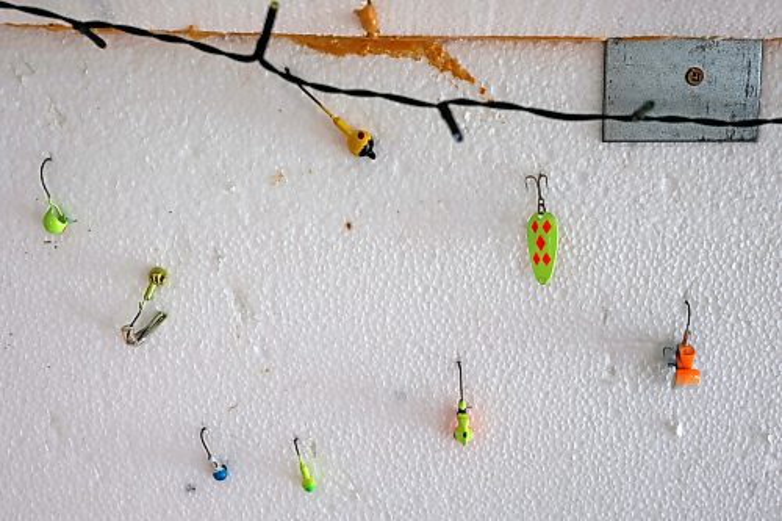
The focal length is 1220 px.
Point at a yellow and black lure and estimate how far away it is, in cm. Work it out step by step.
Pixel: (352, 135)
Opposite edges: (297, 83), (376, 157)
Size in the image = √((376 - 297)² + (157 - 83)²) = 108 px
Actual size ≈ 5.2 cm
Depth = focal length · actual size / size in the image = 1220 · 5.2 / 108 = 58.7 cm
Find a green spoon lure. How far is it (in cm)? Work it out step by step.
Pixel: (541, 237)
Opposite edges: (538, 174), (545, 283)
Size in the image = √((545 - 538)² + (283 - 174)²) = 109 px
Actual size ≈ 5.4 cm
Depth = focal length · actual size / size in the image = 1220 · 5.4 / 109 = 60.4 cm
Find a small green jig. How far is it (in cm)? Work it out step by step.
Pixel: (462, 413)
Opposite edges: (459, 360), (463, 445)
Size in the image = √((463 - 459)² + (445 - 360)²) = 85 px
Actual size ≈ 4.2 cm
Depth = focal length · actual size / size in the image = 1220 · 4.2 / 85 = 60.3 cm
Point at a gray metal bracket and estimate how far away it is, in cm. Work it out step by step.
Pixel: (682, 86)
Opposite edges: (604, 89), (759, 83)
Size in the image = √((759 - 604)² + (89 - 83)²) = 155 px
Actual size ≈ 7.4 cm
Depth = focal length · actual size / size in the image = 1220 · 7.4 / 155 = 58.2 cm
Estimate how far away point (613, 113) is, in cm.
58.2
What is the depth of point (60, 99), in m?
0.60
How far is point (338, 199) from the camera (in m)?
0.60
